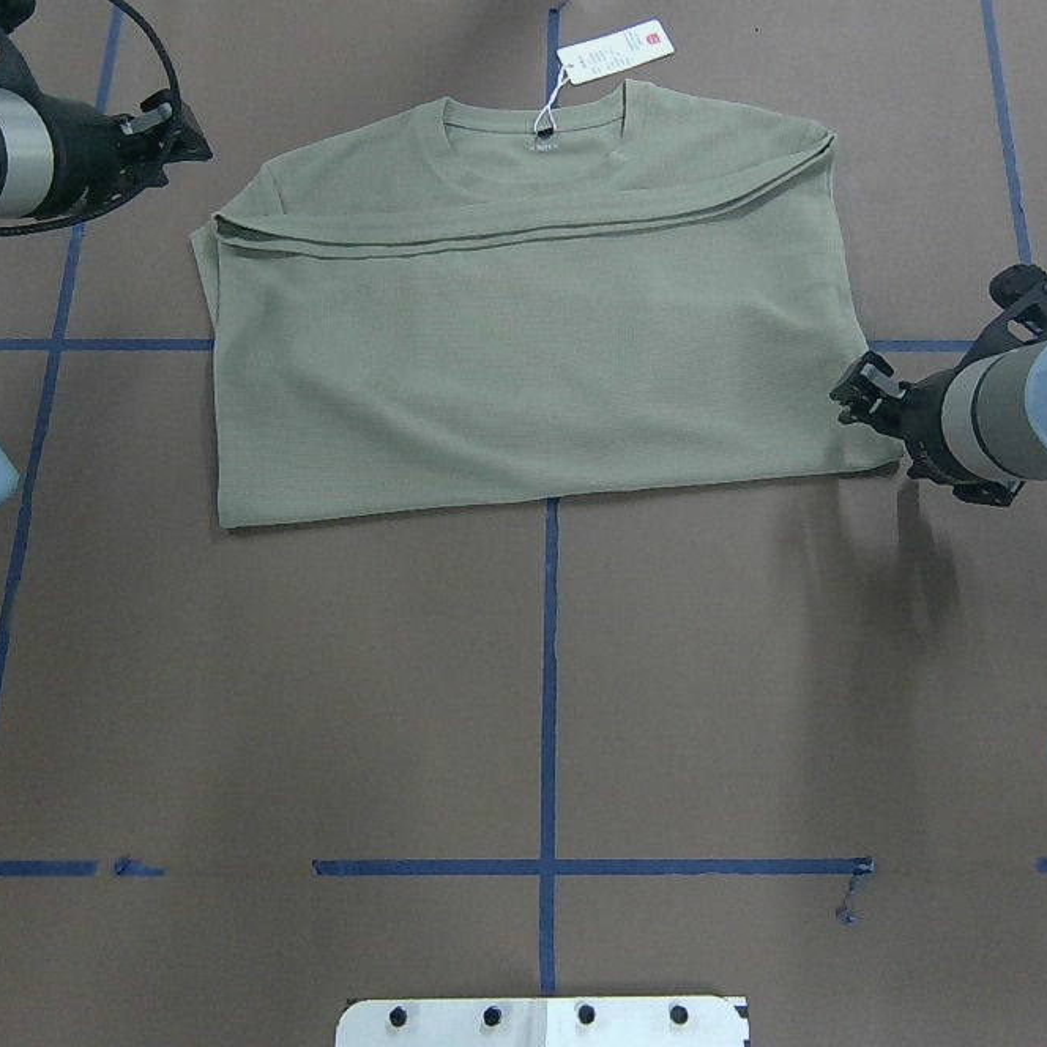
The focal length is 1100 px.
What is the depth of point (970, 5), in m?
1.03
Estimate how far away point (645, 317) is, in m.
0.89
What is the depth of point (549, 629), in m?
0.82
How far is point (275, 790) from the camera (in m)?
0.77
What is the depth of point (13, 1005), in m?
0.72
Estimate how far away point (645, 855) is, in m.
0.76
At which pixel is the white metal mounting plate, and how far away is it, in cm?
(634, 1020), 70.9 cm
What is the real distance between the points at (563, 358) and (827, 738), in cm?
35.3
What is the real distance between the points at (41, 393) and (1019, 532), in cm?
77.8
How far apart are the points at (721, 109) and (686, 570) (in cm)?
42.2
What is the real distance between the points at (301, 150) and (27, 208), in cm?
34.3
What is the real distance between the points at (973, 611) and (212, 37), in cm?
82.6
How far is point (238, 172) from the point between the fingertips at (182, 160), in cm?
12.9
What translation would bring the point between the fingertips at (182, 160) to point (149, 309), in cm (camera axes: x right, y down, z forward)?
-5.4, 10.1, 7.4
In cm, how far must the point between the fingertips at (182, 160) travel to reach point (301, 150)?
15.0
